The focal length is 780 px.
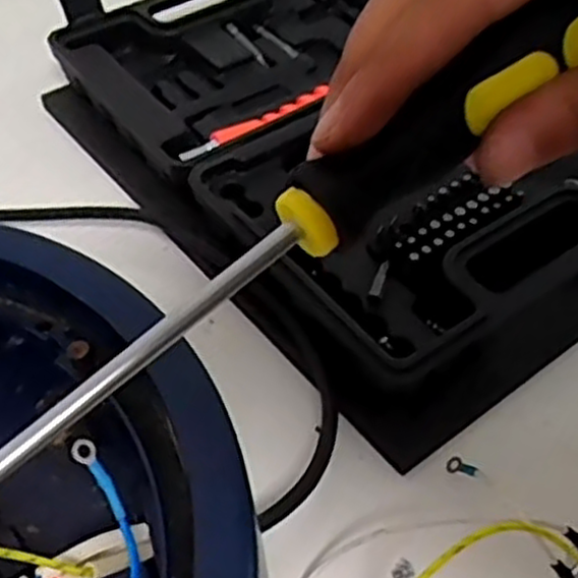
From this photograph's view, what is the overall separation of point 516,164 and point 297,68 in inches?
13.68

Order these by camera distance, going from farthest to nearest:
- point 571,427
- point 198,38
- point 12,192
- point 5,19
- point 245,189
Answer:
1. point 5,19
2. point 198,38
3. point 12,192
4. point 245,189
5. point 571,427

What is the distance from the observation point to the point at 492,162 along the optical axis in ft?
0.566

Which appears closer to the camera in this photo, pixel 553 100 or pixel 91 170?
pixel 553 100

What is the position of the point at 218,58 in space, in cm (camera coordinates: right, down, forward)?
(-4.4, -14.5, 49.2)

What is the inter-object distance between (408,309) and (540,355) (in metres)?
0.065

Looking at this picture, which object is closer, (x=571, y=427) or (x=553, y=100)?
(x=553, y=100)

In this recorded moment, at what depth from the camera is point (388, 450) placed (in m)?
0.329

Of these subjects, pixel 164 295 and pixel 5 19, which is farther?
pixel 5 19

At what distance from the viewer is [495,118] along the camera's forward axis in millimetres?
176

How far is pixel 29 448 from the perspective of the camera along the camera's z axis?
0.161m

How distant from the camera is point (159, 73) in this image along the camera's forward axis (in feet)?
1.620

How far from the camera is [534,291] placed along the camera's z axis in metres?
0.345

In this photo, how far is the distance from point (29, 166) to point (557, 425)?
333mm

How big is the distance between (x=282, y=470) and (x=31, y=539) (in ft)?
0.338

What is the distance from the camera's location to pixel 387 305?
350 millimetres

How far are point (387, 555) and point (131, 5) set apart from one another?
392 mm

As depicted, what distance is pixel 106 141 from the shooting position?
0.468 m

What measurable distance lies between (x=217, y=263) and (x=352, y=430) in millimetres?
109

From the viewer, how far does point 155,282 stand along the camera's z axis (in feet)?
1.389

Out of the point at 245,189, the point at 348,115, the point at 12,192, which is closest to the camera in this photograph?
the point at 348,115

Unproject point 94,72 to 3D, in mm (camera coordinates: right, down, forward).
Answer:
(-117, -130, 473)

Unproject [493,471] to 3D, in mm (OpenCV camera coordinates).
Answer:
(86, 77, 329)
